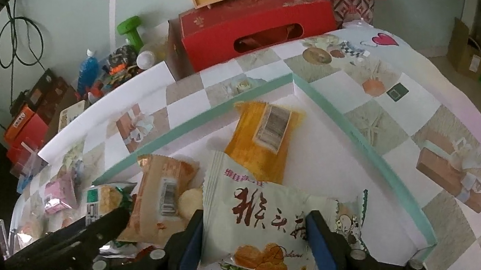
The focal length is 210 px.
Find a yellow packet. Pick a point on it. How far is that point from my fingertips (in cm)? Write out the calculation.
Where the fingertips would meet: at (256, 217), depth: about 12.9 cm
Yellow packet: at (260, 137), depth: about 16.5 cm
Forward = object depth - fingertip depth = 16.5 - 12.9 = 3.6 cm
Right of the fingertips: about 0.4 cm
Down from the fingertips: about -5.4 cm
Total distance = sqrt(forward^2 + right^2 + down^2) = sqrt(3.6^2 + 0.4^2 + (-5.4)^2) = 6.5 cm
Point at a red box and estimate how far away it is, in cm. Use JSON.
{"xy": [251, 28], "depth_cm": 35.5}
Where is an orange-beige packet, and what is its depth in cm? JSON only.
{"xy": [164, 191], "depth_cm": 16.4}
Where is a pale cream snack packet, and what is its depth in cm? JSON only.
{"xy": [260, 209], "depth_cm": 10.7}
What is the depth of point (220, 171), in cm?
11.3
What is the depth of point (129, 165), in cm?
22.4
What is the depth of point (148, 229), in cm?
14.2
